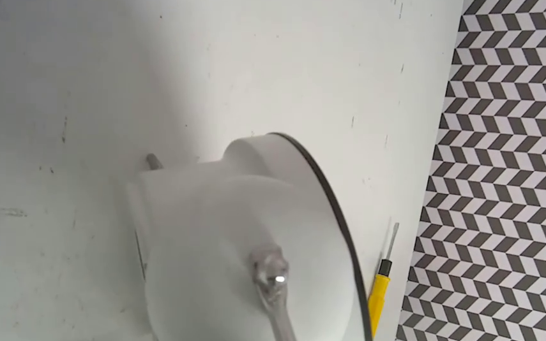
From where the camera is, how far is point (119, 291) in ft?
0.654

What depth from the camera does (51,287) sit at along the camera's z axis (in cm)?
16.9

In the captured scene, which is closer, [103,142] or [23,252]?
[23,252]

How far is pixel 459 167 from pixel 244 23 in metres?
0.563

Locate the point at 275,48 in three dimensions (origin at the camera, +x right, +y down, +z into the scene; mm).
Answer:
(3, -72, 302)

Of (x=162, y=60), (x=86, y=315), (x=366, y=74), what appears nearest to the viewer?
(x=86, y=315)

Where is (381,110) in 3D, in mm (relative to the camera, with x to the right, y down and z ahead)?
(128, -60, 515)

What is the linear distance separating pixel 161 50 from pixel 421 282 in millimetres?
637

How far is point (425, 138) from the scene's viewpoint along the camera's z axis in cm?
71.4

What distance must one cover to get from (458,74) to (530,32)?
11.1cm

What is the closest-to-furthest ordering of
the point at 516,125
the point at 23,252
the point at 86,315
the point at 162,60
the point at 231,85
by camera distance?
the point at 23,252
the point at 86,315
the point at 162,60
the point at 231,85
the point at 516,125

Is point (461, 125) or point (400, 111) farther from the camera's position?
point (461, 125)

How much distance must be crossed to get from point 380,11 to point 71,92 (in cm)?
36.4

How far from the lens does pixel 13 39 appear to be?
0.511ft

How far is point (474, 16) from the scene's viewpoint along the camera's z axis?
0.745 m

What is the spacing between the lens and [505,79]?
2.324 feet

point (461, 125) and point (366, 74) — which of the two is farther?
point (461, 125)

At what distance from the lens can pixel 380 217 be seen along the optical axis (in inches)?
22.19

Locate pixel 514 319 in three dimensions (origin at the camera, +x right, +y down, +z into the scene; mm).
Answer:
(381, 221, 639)

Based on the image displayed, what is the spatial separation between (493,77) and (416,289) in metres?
0.345

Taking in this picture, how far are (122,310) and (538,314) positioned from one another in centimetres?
65.7

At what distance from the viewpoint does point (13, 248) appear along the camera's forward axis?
0.512ft

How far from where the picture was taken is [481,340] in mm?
657
